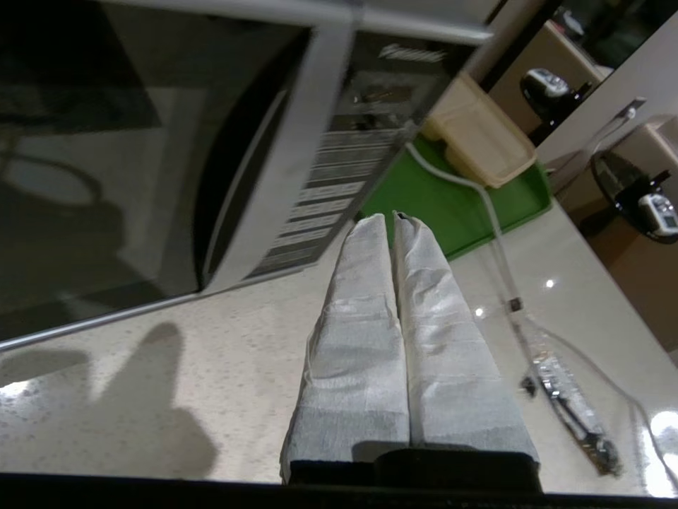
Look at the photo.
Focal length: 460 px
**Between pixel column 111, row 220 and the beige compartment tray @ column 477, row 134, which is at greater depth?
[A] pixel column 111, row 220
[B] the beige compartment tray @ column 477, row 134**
B

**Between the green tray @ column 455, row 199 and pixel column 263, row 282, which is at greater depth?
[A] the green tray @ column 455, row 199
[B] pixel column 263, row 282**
A

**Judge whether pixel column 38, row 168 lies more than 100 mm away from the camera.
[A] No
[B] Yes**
B

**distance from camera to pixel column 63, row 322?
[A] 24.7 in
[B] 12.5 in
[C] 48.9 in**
B

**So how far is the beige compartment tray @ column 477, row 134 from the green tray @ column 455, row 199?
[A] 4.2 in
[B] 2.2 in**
A

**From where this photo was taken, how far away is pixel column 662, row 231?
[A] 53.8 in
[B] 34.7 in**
A

